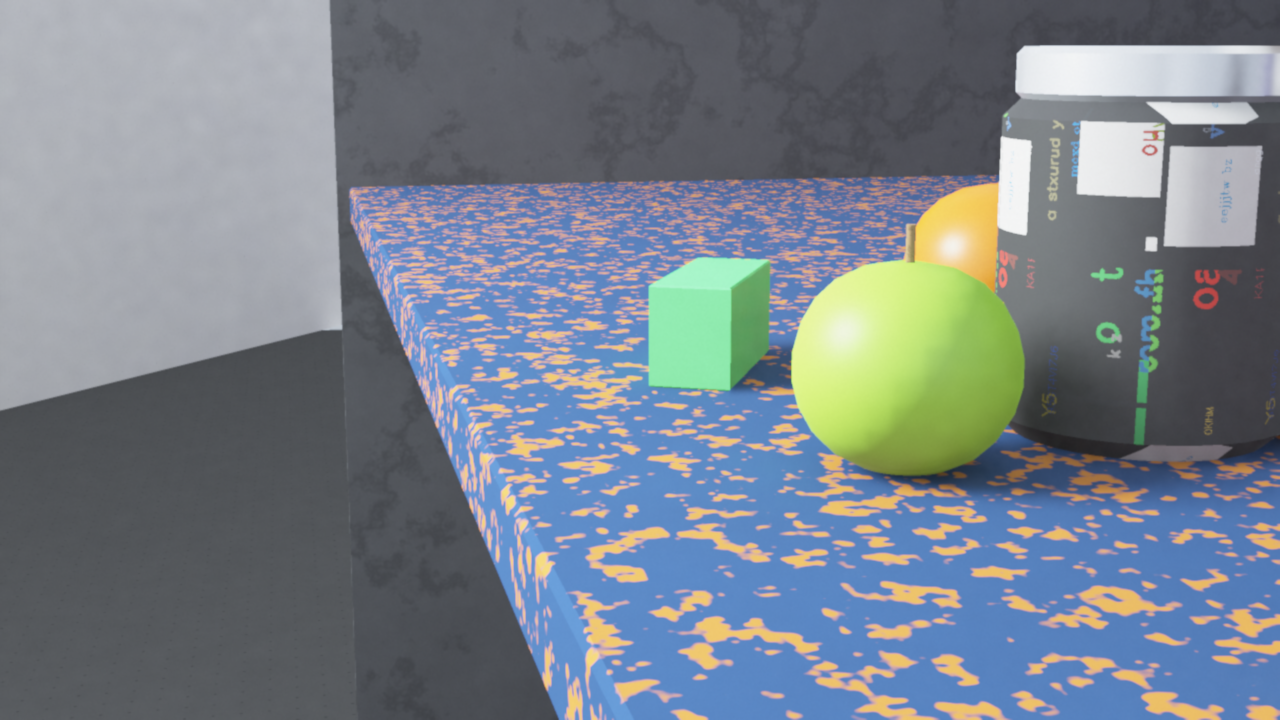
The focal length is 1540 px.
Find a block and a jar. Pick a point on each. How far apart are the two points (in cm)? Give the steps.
Block: at (708, 323), depth ~ 51.4 cm
Jar: at (1144, 248), depth ~ 41.3 cm
Gap across the image ~ 11.4 cm
Depth gap = 51.4 - 41.3 = 10.1 cm
Straight-line distance = sqrt(gap across the image**2 + depth gap**2) = sqrt(11.4**2 + 10.1**2) = 15.2 cm
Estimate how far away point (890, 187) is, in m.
1.300
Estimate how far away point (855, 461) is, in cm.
40.6
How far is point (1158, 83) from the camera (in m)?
0.407
